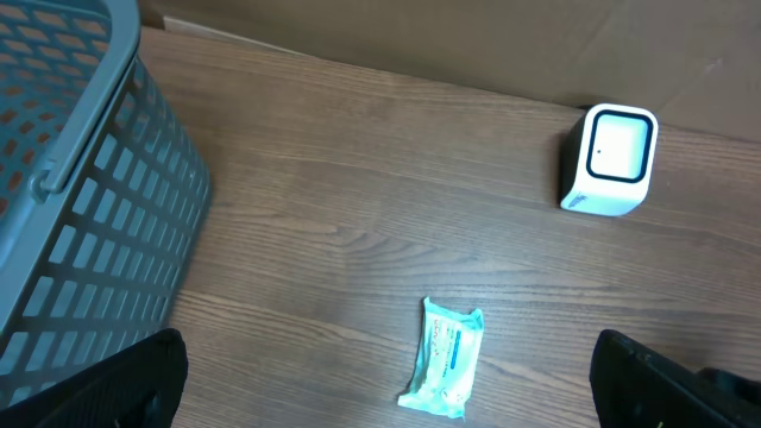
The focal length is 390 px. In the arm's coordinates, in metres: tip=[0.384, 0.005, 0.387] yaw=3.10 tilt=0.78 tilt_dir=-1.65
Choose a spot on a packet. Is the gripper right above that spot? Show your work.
Packet: pixel (436, 394)
Spot straight below the gripper: (367, 346)
Error right in the picture: about 0.078 m
Error up in the picture: about -0.051 m
Picture right, in the arm's axes = (cos(yaw), sin(yaw)) = (cos(3.10), sin(3.10)) = (-0.999, 0.042)
Picture up, in the arm's axes = (-sin(yaw), cos(yaw)) = (-0.042, -0.999)
Move = error right * picture right + error up * picture up = 0.078 * (-0.999, 0.042) + (-0.051) * (-0.042, -0.999) = (-0.076, 0.054) m
New position = tip + move = (0.384, 0.005) + (-0.076, 0.054) = (0.308, 0.059) m
Distance to move = sqrt((-0.076)^2 + 0.054^2) = 0.093 m
Lined up (within 0.02 m)? 0.093 >= 0.02, so no
